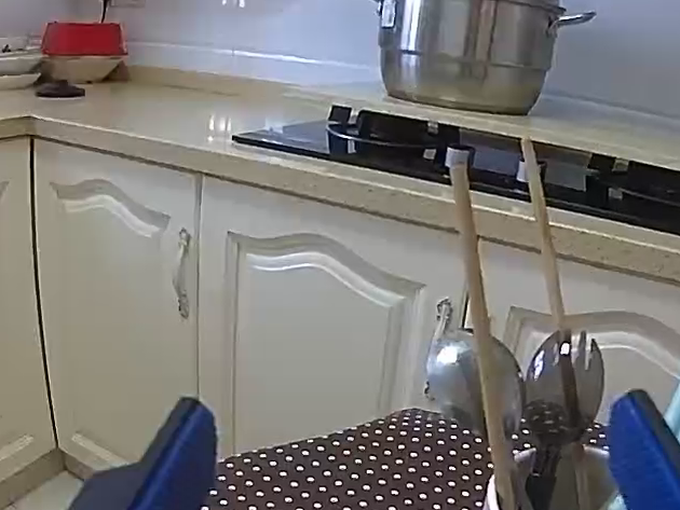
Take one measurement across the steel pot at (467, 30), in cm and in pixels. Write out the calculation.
Physical span ≈ 29.2 cm
Edge pixels: (380, 57), (560, 2)
Span in the image = √((560 − 380)² + (57 − 2)²) = 188 px
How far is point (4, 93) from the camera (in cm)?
123.3
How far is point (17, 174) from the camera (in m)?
1.027
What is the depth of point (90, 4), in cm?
166.1
